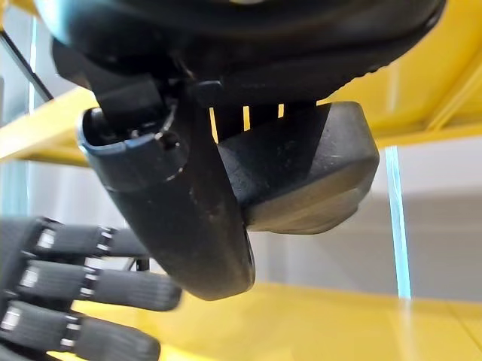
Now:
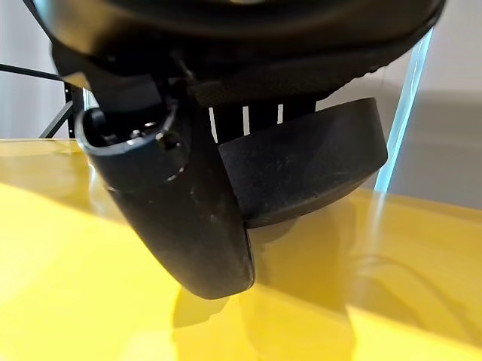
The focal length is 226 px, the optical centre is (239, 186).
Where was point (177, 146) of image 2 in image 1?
on the gripper
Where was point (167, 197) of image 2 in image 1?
on the gripper
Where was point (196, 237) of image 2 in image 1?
on the gripper
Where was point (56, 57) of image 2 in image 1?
on the gripper
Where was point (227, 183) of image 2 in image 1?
on the gripper
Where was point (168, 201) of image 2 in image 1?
on the gripper
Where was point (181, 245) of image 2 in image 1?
on the gripper
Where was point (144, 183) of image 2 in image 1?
on the gripper
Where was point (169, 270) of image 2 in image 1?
on the gripper
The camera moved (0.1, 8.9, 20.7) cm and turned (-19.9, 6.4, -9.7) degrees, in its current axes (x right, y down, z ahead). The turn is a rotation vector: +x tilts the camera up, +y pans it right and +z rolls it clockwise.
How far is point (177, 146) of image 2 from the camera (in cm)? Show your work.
Match in image 1: it moves with the camera, so can't triangulate
Estimated depth ≈ 5.2 cm
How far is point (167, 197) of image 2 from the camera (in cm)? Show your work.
Match in image 1: it moves with the camera, so can't triangulate
Estimated depth ≈ 5.6 cm
